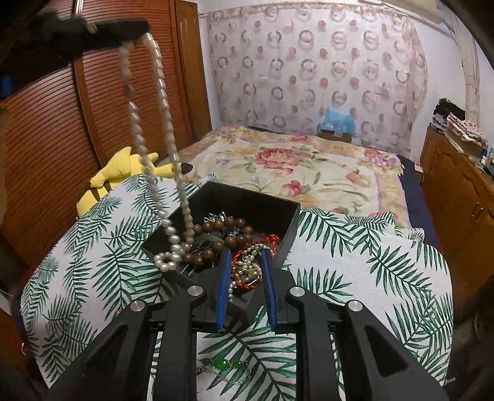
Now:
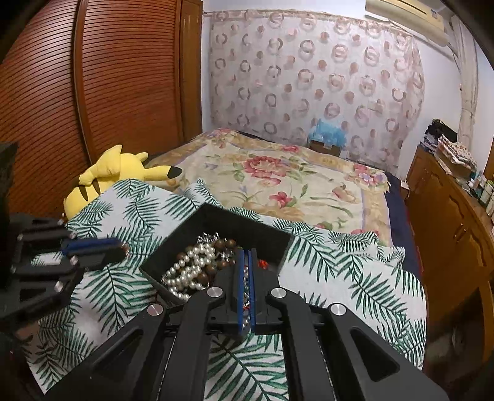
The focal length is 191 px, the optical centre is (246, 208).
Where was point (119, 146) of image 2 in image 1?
[129, 148]
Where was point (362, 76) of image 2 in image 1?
[364, 60]
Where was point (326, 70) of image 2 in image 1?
[328, 58]
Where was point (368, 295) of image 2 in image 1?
[388, 269]
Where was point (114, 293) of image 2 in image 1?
[120, 280]
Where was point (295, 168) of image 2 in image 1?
[307, 156]
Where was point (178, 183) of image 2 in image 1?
[190, 180]
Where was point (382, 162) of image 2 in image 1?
[394, 146]
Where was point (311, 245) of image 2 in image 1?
[323, 220]
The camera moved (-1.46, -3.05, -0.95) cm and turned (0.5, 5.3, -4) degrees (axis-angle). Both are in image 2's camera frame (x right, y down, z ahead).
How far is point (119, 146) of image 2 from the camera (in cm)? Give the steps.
In image 1: (129, 148)
Lens distortion: too large to triangulate
Estimated depth ~ 62.9 cm
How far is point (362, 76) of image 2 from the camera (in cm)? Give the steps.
In image 1: (364, 60)
Lens distortion: too large to triangulate
Estimated depth ~ 120.4 cm
